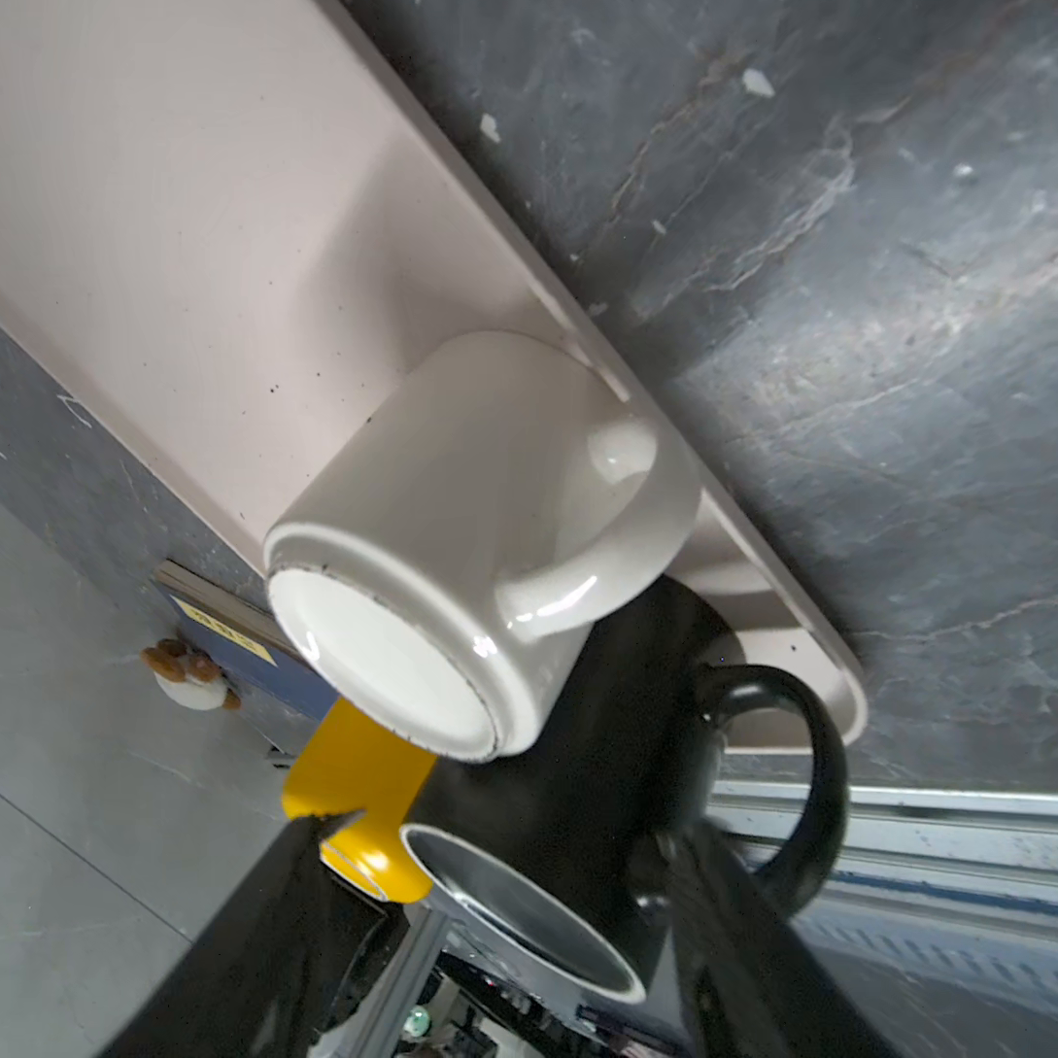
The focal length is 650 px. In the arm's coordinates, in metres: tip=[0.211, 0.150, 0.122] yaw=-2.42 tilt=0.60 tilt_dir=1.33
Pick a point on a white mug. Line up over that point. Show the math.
White mug: at (466, 479)
Where the gripper would land: (659, 544)
Error right in the image ≈ -0.044 m
Error up in the image ≈ -0.004 m
Image right, in the arm's axes = (cos(yaw), sin(yaw)) = (cos(-2.42), sin(-2.42)) = (-0.751, -0.661)
Image up, in the arm's axes = (-sin(yaw), cos(yaw)) = (0.661, -0.751)
Move = error right * image right + error up * image up = -0.044 * (-0.751, -0.661) + (-0.004) * (0.661, -0.751) = (0.030, 0.032) m
Goal = tip + move = (0.211, 0.150) + (0.030, 0.032) = (0.241, 0.182) m
Length of the move = sqrt(0.030^2 + 0.032^2) = 0.044 m
Lined up before the move (within 0.02 m)? 0.044 >= 0.02, so no
